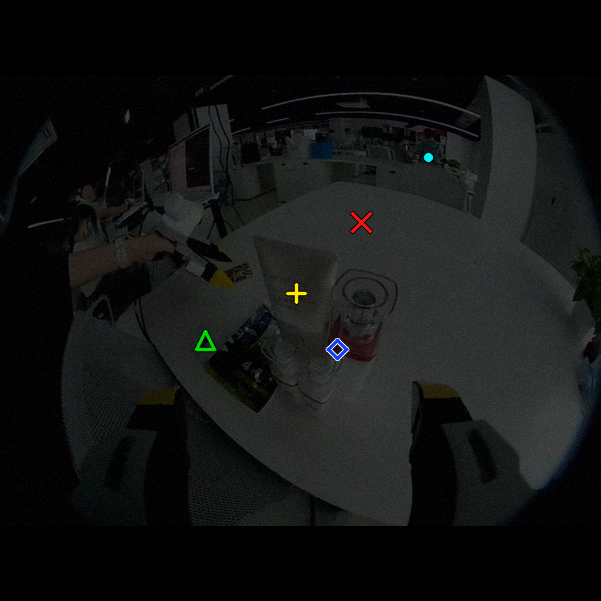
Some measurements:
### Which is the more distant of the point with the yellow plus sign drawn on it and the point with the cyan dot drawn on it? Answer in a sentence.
In terms of distance to the camera, between the point with the yellow plus sign drawn on it and the point with the cyan dot drawn on it the larger belongs to the point with the cyan dot drawn on it.

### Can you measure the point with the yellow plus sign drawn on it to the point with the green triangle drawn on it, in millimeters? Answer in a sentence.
The point with the yellow plus sign drawn on it and the point with the green triangle drawn on it sit about 234 mm from each other.

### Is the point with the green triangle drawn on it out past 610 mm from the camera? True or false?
False.

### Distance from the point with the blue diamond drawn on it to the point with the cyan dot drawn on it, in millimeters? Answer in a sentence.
The 3D distance between the point with the cyan dot drawn on it and the point with the blue diamond drawn on it comes to 4102 mm.

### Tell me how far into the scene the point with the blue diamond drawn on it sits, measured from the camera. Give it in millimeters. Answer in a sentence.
The distance between the lens and the point with the blue diamond drawn on it is 133 mm.

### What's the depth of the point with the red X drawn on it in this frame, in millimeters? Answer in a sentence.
The point with the red X drawn on it is at a depth of 545 mm.

